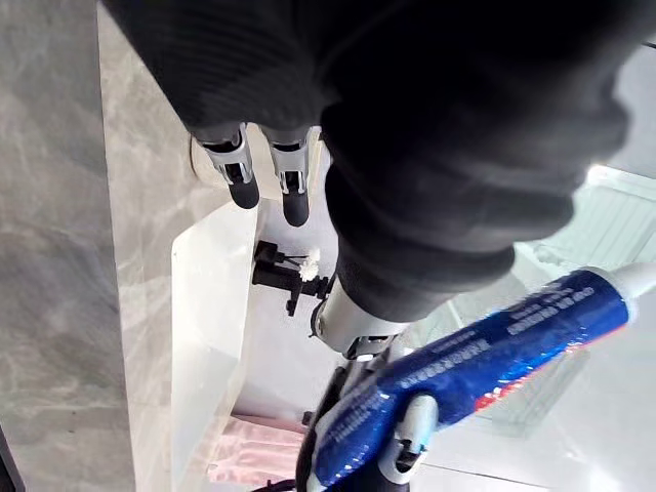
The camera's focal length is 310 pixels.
For the log: distance between the spot at x=287, y=114 and the spot at x=338, y=155 (centimeters)? 2.5 cm
I need to know which of the spot at x=440, y=205 and the spot at x=449, y=362 is farther from the camera. The spot at x=449, y=362
So how far away from us is the spot at x=287, y=114 in this picture (centimeters)? 8.2 cm
Which is the far one, the spot at x=338, y=155 or the spot at x=349, y=261? The spot at x=349, y=261
I want to know how far the spot at x=244, y=93 is from the camera. In centimeters, please. 7.9 cm
At what distance from the camera does the spot at x=447, y=218 appear (centimeters)? 6.4 cm
